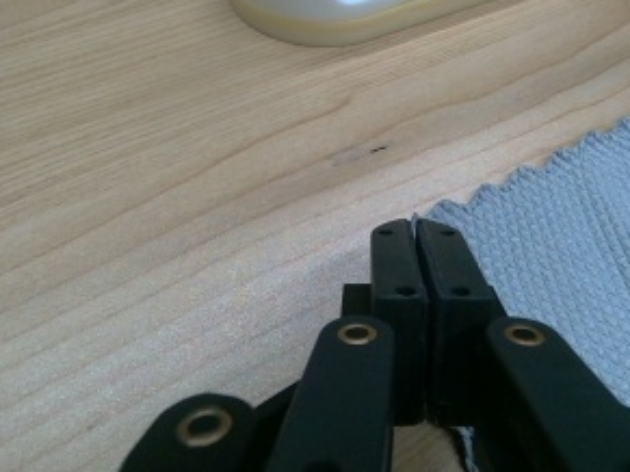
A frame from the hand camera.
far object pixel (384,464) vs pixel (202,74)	pixel (202,74)
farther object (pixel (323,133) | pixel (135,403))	pixel (323,133)
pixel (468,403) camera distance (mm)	78
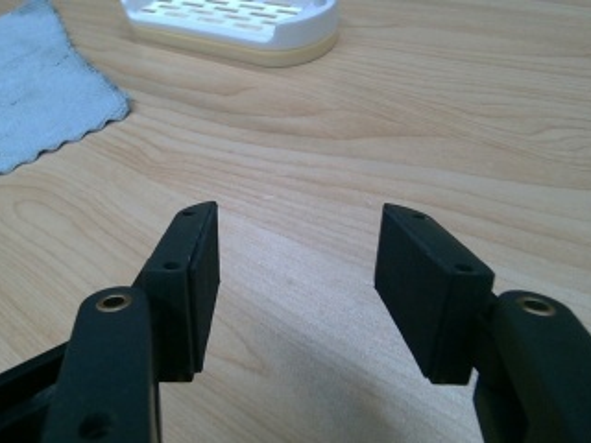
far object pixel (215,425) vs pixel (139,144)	pixel (139,144)
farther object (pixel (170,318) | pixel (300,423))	pixel (300,423)
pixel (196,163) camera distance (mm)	197
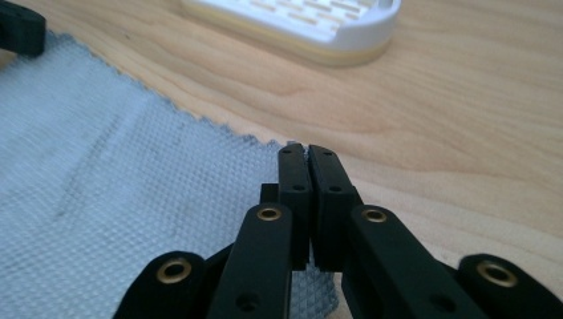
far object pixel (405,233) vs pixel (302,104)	pixel (302,104)
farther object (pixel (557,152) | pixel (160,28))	pixel (160,28)
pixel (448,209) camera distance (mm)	120
